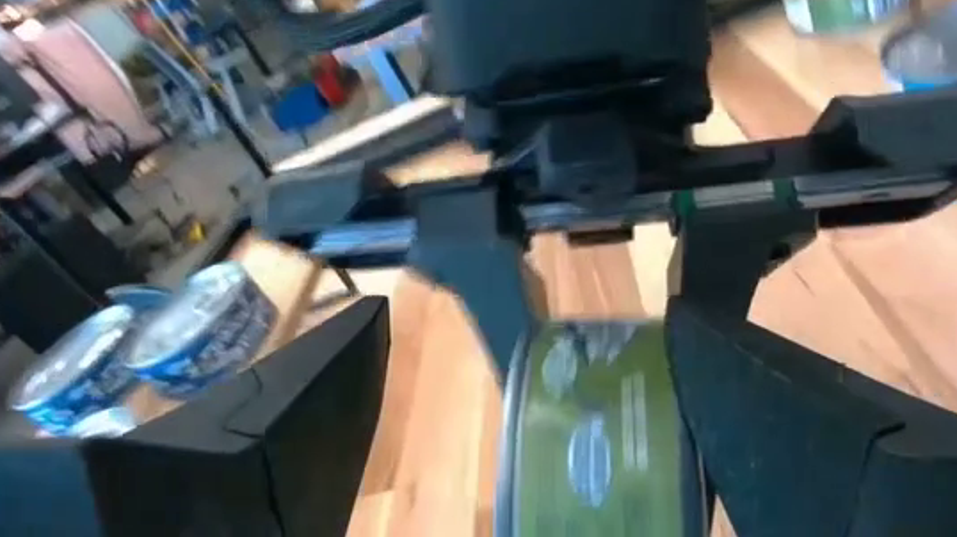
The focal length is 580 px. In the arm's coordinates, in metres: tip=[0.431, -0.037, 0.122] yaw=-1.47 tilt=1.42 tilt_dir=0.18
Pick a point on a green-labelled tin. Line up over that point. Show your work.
Green-labelled tin: pixel (591, 434)
Spot straight below the gripper: (577, 396)
Error right in the picture: about 0.000 m
Error up in the picture: about -0.008 m
Picture right, in the arm's axes = (cos(yaw), sin(yaw)) = (cos(-1.47), sin(-1.47)) = (0.101, -0.995)
Picture up, in the arm's axes = (-sin(yaw), cos(yaw)) = (0.995, 0.101)
Move = error right * picture right + error up * picture up = 0.000 * (0.101, -0.995) + (-0.008) * (0.995, 0.101) = (-0.008, -0.001) m
New position = tip + move = (0.431, -0.037) + (-0.008, -0.001) = (0.423, -0.038) m
Length of the move = sqrt((-0.008)^2 + (-0.001)^2) = 0.008 m
Lined up already (within 0.02 m)? 0.008 < 0.02, so yes
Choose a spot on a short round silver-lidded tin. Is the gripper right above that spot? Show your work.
Short round silver-lidded tin: pixel (200, 340)
Spot straight below the gripper: (577, 396)
Error right in the picture: about -0.214 m
Error up in the picture: about 0.158 m
Picture right, in the arm's axes = (cos(yaw), sin(yaw)) = (cos(-1.47), sin(-1.47)) = (0.101, -0.995)
Picture up, in the arm's axes = (-sin(yaw), cos(yaw)) = (0.995, 0.101)
Move = error right * picture right + error up * picture up = -0.214 * (0.101, -0.995) + 0.158 * (0.995, 0.101) = (0.136, 0.229) m
New position = tip + move = (0.431, -0.037) + (0.136, 0.229) = (0.567, 0.192) m
Length of the move = sqrt(0.136^2 + 0.229^2) = 0.266 m
Lined up (within 0.02 m)? 0.266 >= 0.02, so no
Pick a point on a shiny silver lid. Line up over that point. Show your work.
Shiny silver lid: pixel (84, 345)
Spot straight below the gripper: (577, 396)
Error right in the picture: about -0.329 m
Error up in the picture: about 0.202 m
Picture right, in the arm's axes = (cos(yaw), sin(yaw)) = (cos(-1.47), sin(-1.47)) = (0.101, -0.995)
Picture up, in the arm's axes = (-sin(yaw), cos(yaw)) = (0.995, 0.101)
Move = error right * picture right + error up * picture up = -0.329 * (0.101, -0.995) + 0.202 * (0.995, 0.101) = (0.168, 0.348) m
New position = tip + move = (0.431, -0.037) + (0.168, 0.348) = (0.599, 0.311) m
Length of the move = sqrt(0.168^2 + 0.348^2) = 0.386 m
Lined up already (within 0.02 m)? 0.386 >= 0.02, so no
